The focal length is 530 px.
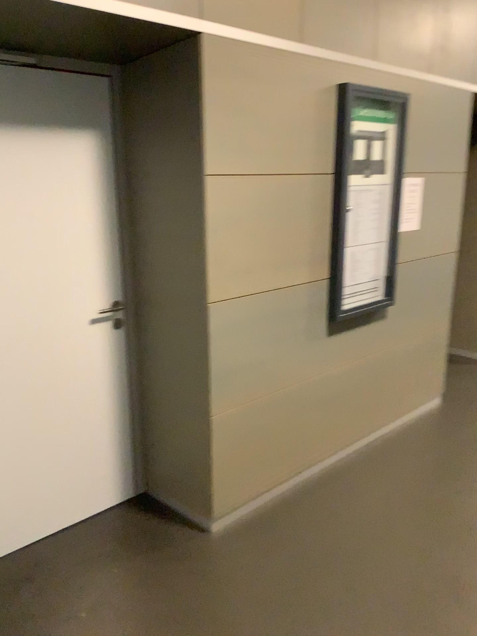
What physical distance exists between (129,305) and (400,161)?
1577mm

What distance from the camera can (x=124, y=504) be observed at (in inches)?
104

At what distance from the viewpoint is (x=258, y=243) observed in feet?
7.54

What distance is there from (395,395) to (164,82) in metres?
2.27

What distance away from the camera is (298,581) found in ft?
6.98

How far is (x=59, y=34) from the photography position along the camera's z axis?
179cm

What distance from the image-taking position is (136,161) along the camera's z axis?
7.45 ft

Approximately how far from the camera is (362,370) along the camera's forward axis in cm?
301

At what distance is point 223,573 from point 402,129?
2.30 metres

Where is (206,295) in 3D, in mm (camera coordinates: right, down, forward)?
(-130, -64, 2203)

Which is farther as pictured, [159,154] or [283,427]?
[283,427]

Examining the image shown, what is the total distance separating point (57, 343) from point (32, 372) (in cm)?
16

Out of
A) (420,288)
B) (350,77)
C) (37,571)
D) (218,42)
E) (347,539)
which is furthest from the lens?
(420,288)

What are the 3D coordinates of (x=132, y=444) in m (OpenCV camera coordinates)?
(-0.53, 0.66, 2.63)

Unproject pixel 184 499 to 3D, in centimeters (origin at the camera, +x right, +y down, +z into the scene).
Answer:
(-25, 89, 250)

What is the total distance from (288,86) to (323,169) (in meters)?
0.39

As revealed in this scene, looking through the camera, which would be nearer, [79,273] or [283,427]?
[79,273]

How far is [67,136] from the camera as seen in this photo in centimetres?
214

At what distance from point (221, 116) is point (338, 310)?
114 cm

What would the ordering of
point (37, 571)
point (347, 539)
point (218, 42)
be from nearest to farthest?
point (218, 42)
point (37, 571)
point (347, 539)

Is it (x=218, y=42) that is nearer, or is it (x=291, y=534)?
(x=218, y=42)

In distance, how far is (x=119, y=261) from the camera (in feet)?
7.84

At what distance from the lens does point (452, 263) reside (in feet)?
10.7
